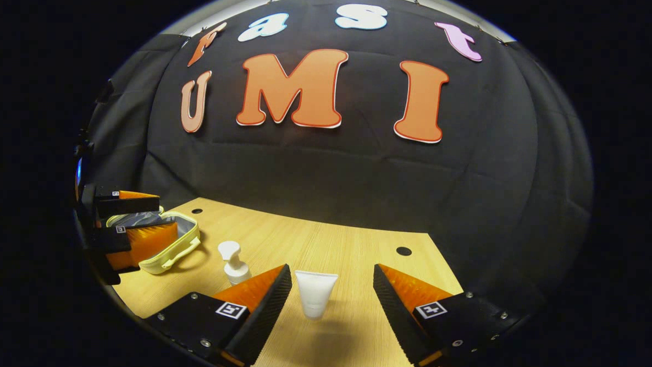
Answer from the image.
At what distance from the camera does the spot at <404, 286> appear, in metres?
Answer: 0.094 metres
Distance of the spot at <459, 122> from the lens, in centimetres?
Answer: 37.0 centimetres
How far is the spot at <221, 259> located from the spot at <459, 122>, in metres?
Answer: 0.791 metres
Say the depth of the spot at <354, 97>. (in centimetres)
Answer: 41.0 centimetres
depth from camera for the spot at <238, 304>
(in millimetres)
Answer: 71 millimetres
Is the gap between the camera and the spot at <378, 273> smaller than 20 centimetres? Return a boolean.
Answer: True
